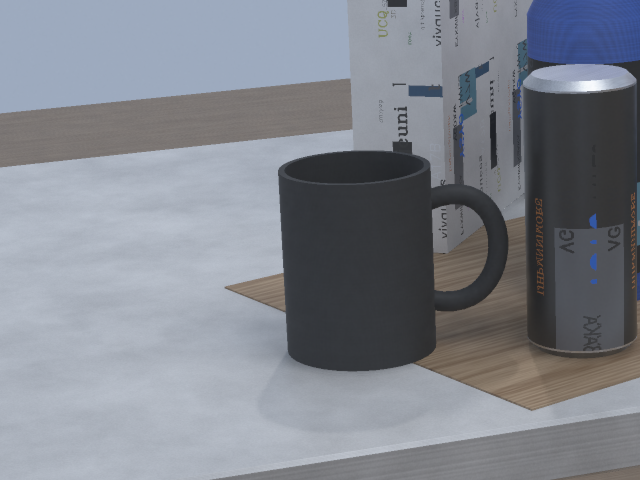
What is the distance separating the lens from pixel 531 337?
0.899 meters

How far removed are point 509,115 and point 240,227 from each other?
0.182 metres

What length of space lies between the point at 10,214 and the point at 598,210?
19.18 inches

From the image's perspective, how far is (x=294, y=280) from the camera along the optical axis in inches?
35.01

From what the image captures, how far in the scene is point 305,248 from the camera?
877mm

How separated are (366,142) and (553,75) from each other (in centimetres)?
22.3

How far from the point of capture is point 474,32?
109.2 centimetres

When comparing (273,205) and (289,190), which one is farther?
(273,205)

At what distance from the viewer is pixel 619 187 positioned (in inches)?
34.04

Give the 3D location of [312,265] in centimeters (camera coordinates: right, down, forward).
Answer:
(-0.4, 1.2, 87.7)

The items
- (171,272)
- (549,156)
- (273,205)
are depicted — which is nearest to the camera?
(549,156)

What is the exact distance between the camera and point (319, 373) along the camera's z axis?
886 millimetres

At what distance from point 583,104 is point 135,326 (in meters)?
0.271

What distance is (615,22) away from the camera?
0.927m

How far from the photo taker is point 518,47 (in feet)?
3.845

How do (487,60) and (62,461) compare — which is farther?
(487,60)

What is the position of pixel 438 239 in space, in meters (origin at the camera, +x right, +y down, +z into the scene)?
(0.068, 0.000, 1.072)
